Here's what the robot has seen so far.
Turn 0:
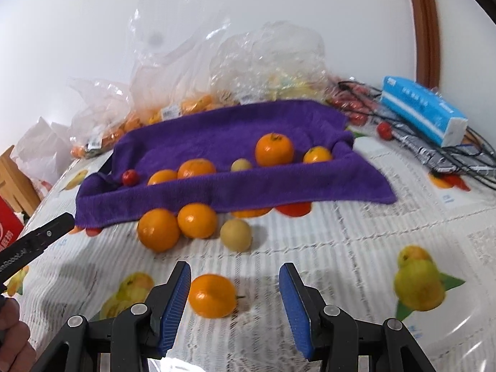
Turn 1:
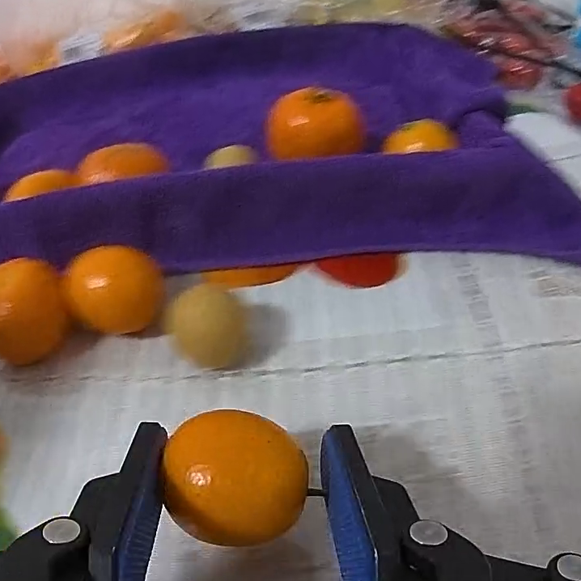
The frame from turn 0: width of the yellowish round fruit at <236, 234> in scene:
27 millimetres
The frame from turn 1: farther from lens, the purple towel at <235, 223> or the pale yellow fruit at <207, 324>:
the purple towel
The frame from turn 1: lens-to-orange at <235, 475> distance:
98 millimetres
